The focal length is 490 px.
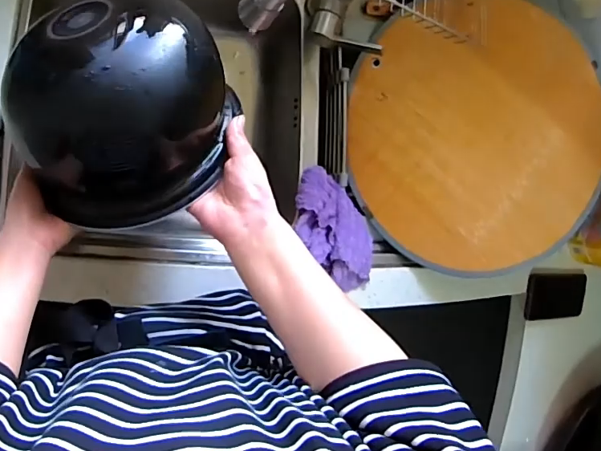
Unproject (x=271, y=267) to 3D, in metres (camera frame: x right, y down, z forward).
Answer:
(-0.023, 0.034, 0.406)

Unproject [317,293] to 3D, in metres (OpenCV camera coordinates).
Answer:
(0.015, 0.055, 0.395)

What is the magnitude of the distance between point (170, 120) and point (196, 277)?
23.2cm

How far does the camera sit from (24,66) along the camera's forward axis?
1.218 feet

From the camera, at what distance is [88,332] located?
1.415 feet

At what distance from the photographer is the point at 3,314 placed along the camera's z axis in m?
0.35

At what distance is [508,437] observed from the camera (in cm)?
79.2

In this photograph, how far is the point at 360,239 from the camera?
2.143ft

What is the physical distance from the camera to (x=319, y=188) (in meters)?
0.66

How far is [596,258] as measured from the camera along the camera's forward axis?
74.2cm

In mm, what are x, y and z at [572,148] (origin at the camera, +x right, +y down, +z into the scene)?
(390, -85, 616)

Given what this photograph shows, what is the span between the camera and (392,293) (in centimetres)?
68.6

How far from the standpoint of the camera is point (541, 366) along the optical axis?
2.640 feet

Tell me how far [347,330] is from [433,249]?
1.093 feet
